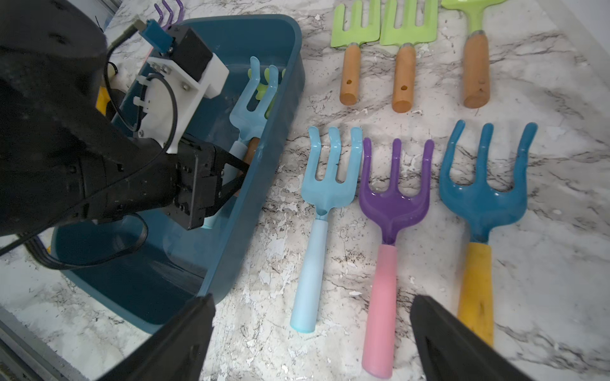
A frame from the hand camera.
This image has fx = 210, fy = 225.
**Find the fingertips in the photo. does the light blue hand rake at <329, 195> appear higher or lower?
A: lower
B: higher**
B

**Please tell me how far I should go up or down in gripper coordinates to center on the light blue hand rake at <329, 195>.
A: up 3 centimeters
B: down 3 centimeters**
B

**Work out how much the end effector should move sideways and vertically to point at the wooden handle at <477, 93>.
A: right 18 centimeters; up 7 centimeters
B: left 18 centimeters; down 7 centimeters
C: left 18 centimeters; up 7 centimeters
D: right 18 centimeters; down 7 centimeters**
A

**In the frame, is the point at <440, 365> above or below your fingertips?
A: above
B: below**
B

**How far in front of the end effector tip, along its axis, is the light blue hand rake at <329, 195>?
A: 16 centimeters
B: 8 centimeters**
A

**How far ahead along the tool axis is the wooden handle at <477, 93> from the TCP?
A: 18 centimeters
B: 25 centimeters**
A

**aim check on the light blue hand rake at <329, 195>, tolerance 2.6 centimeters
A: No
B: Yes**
A

